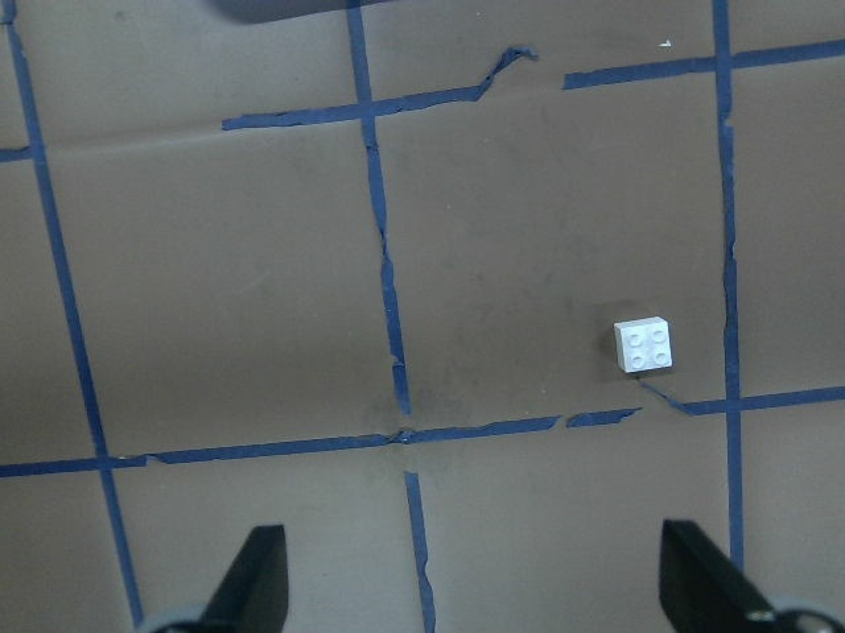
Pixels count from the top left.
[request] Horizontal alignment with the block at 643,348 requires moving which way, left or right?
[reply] Right, that's it.
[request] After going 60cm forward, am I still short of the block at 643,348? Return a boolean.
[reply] false
